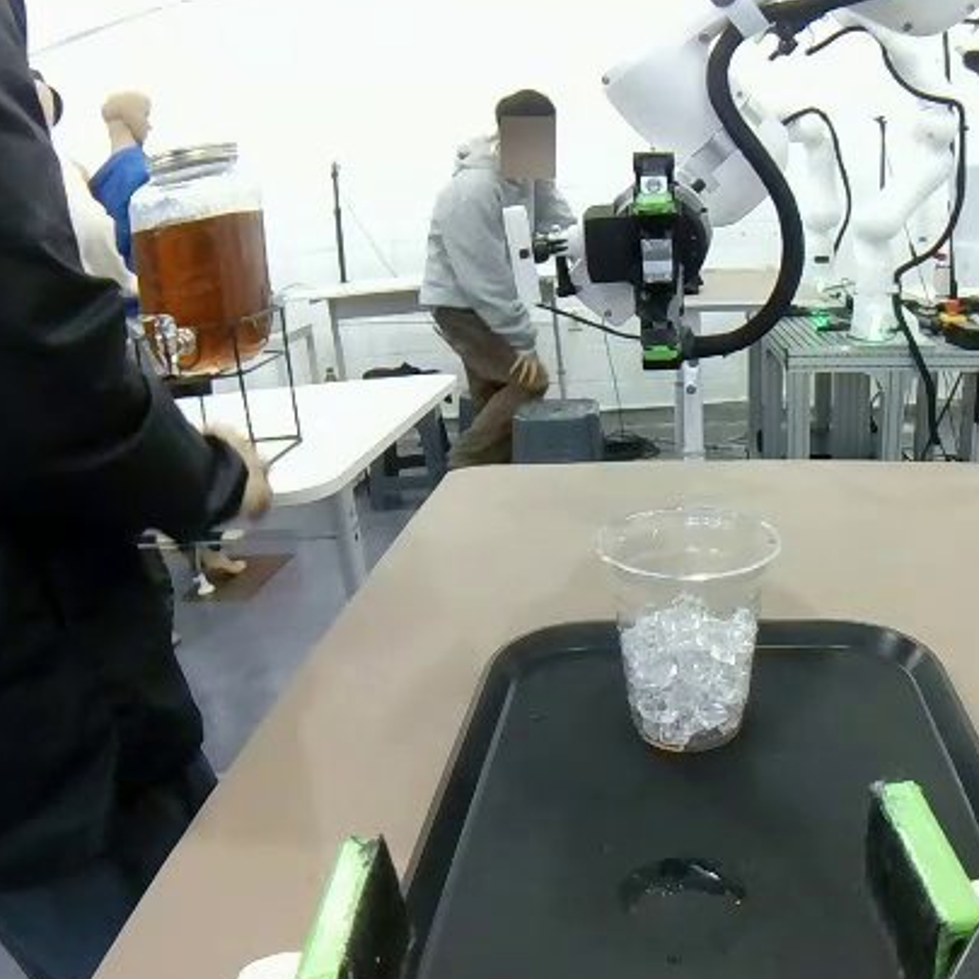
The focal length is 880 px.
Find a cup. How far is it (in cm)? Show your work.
Position in the image: (680, 687)
Endpoints: (688, 508), (688, 750)
Span in the image = 750 - 508 = 242 px
Physical span ~ 12.5 cm
Distance from the camera = focal length * physical span / span in the image = 880 * 12.5 / 242 = 45.5 cm
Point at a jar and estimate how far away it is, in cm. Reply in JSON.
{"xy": [197, 221], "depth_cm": 82.6}
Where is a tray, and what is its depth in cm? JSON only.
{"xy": [651, 936], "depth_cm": 33.0}
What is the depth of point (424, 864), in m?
0.357
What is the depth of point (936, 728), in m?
0.445
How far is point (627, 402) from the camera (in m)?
3.622
